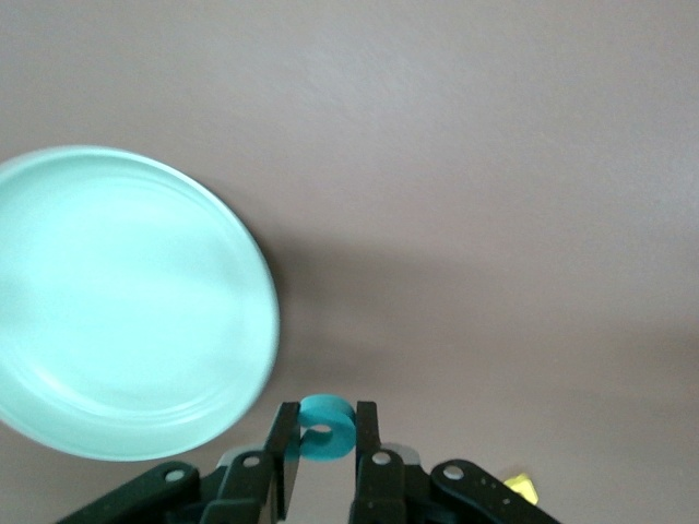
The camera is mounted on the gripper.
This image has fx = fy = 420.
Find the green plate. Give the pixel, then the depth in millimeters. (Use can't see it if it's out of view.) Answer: (121,307), 275 mm
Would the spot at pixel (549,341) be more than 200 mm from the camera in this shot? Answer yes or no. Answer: Yes
